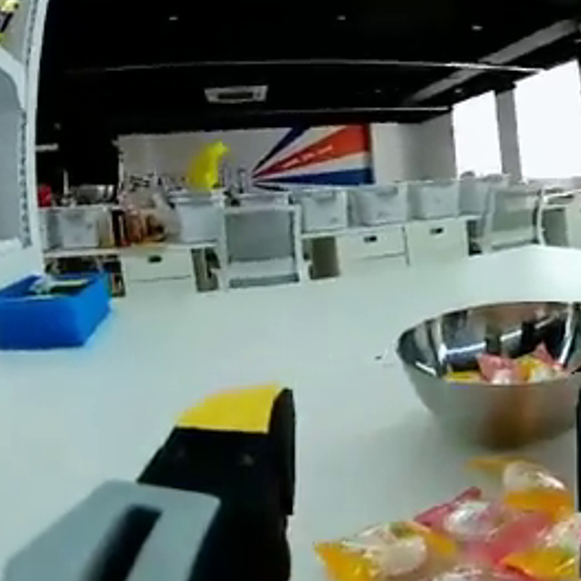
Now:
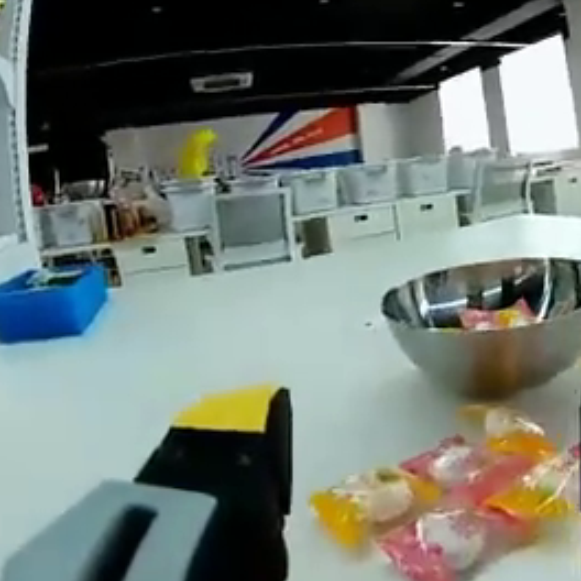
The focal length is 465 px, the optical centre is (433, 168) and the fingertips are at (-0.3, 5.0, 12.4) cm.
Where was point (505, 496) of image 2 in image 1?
[523, 555]
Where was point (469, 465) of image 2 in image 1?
[486, 522]
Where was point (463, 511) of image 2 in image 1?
[480, 572]
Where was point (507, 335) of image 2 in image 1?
[528, 388]
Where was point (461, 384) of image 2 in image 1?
[477, 433]
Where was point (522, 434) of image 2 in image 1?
[542, 490]
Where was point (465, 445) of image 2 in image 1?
[482, 499]
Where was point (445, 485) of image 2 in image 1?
[461, 540]
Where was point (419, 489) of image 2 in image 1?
[434, 544]
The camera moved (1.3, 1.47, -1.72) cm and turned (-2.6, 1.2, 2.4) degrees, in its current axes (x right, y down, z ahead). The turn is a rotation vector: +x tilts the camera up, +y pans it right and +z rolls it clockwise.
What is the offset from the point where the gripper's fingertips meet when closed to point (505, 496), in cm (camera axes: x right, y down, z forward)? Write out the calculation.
Same point in image 1: (523, 555)
Lens distortion: too large to triangulate
Depth ≈ 20.1 cm
Right of the camera ≈ 3.8 cm
Down from the camera ≈ 17.5 cm
Offset = (right, down, depth) - fingertips = (3.8, 17.5, 20.1) - (-0.3, 5.0, 12.4) = (4.1, 12.5, 7.7) cm
Is that point where the fingertips would close? no
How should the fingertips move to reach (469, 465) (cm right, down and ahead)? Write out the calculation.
Same point in image 1: (486, 522)
Lens distortion: too large to triangulate
Depth ≈ 23.5 cm
Right of the camera ≈ 2.2 cm
Down from the camera ≈ 17.7 cm
Offset = (right, down, depth) - fingertips = (2.2, 17.7, 23.5) - (-0.3, 5.0, 12.4) = (2.5, 12.7, 11.1) cm
Is that point where the fingertips would close? no
